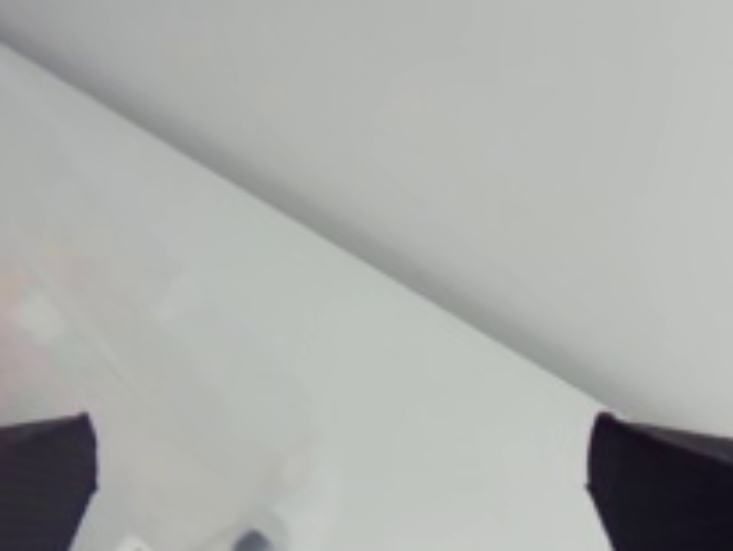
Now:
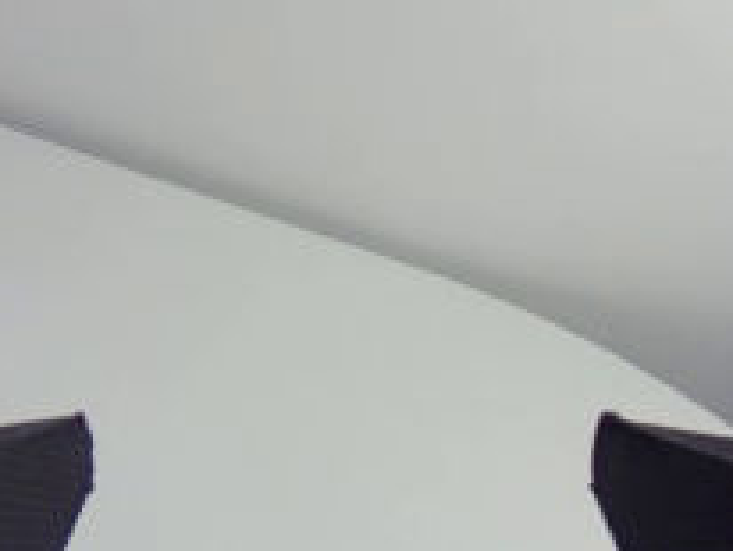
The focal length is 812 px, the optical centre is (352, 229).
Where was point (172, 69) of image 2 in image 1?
[614, 268]
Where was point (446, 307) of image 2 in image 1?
out of view
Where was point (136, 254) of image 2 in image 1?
[546, 503]
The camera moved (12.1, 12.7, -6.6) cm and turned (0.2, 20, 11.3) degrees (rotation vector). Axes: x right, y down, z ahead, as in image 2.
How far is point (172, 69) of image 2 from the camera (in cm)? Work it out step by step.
Match in image 1: (614, 268)
Lens distortion: too large to triangulate
Depth ~ 57.3 cm
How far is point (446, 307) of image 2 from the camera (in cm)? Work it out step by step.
Match in image 1: out of view, so can't triangulate
Depth ~ 58.1 cm
